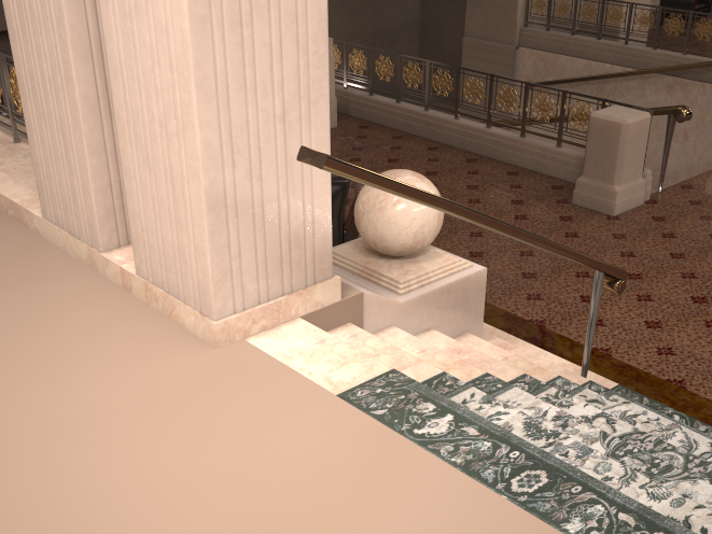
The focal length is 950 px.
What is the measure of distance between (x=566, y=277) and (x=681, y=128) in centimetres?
653

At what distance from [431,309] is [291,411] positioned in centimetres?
162

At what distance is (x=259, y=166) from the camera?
13.6 feet

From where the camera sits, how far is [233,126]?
13.2ft

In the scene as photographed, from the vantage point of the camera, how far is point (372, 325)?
4.93 meters

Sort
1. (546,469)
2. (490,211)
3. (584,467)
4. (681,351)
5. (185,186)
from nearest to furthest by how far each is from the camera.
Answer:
(546,469) < (584,467) < (185,186) < (681,351) < (490,211)

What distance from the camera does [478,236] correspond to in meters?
7.99

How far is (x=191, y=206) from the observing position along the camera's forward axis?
4123mm

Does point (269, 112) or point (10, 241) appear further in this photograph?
point (10, 241)

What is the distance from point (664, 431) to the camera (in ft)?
15.0

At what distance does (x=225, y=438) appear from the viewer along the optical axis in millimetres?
3618

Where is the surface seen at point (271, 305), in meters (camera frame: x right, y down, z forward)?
(-0.39, 0.18, 4.42)

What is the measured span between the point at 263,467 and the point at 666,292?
443cm

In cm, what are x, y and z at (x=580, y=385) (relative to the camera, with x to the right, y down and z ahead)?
(117, 62, 495)

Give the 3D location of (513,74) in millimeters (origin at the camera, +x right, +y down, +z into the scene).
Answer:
(2335, -2827, 14682)

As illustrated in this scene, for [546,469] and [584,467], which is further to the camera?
[584,467]

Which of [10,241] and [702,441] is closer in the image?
[702,441]

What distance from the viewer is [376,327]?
16.3ft

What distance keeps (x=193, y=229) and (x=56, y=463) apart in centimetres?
121

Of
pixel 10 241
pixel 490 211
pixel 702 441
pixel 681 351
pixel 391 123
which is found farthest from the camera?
pixel 391 123

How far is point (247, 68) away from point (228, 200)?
1.79ft

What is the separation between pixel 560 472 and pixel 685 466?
38.0 inches

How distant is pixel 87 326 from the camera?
14.7ft
